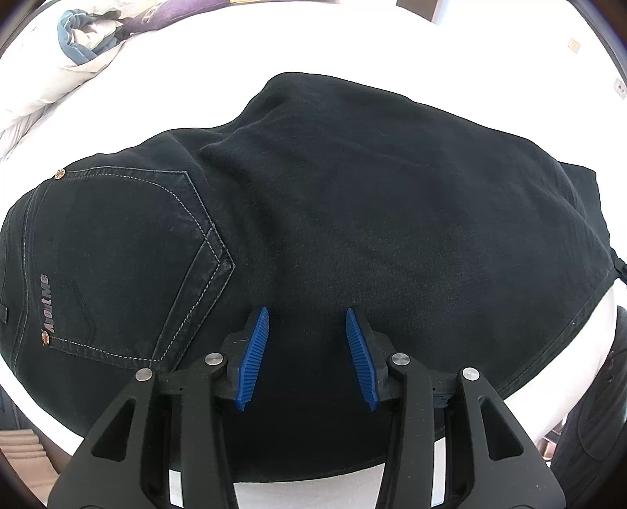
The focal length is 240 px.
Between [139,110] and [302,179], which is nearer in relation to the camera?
[302,179]

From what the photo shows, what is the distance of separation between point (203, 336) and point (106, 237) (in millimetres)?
96

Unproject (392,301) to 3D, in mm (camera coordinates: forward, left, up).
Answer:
(118, -43, -24)

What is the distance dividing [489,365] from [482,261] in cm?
6.5

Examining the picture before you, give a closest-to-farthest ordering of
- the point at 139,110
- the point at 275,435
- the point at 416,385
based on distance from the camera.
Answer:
the point at 416,385 → the point at 275,435 → the point at 139,110

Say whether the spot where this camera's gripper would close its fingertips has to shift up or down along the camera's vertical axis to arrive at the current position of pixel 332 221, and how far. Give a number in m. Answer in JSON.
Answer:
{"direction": "up", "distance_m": 0.053}

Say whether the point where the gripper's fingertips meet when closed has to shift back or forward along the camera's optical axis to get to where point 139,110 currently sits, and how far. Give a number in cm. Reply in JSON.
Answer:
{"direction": "forward", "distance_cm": 15.8}

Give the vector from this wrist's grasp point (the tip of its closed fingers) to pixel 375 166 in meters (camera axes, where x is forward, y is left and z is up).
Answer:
(0.009, -0.042, 0.090)

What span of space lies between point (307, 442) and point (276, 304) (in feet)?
0.257

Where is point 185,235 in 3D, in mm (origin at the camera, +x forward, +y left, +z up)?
(127, 71, 11)

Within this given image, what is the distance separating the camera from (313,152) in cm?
13.8

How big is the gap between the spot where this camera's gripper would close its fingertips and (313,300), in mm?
16

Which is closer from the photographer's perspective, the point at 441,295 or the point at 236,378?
the point at 236,378

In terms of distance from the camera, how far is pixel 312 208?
13.0 cm

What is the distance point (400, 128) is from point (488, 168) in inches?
3.16

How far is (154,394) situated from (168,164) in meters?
0.143

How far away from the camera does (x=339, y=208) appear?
131mm

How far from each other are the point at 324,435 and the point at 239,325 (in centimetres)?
7.5

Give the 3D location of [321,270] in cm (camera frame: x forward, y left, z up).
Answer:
(12.2, -0.6, -0.8)

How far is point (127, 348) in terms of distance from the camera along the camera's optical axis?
10.6cm

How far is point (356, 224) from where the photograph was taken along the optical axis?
0.129m

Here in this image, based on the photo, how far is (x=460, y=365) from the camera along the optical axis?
0.354 feet

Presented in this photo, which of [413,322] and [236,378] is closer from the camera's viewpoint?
[236,378]

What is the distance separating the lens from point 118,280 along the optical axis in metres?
0.115

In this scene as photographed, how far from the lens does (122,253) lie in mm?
119

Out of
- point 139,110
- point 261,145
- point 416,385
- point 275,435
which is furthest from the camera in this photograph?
point 139,110

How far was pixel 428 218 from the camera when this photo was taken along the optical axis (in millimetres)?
128
